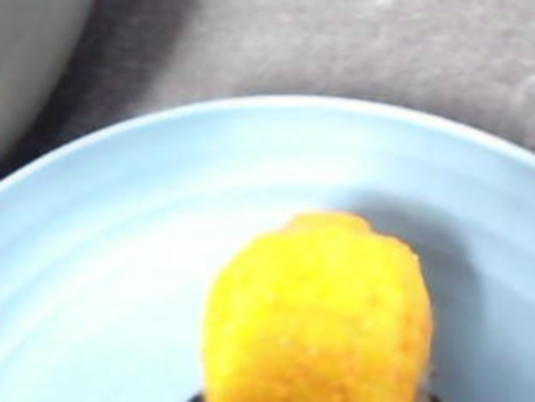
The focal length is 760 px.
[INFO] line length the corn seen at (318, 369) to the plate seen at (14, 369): 8.5cm
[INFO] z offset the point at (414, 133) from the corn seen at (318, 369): 2.7cm
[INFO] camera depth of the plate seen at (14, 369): 16.7cm
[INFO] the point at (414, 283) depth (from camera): 12.3cm
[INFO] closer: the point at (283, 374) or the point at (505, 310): the point at (283, 374)
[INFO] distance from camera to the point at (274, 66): 18.0cm
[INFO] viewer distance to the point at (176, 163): 15.7cm
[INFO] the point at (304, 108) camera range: 14.5cm
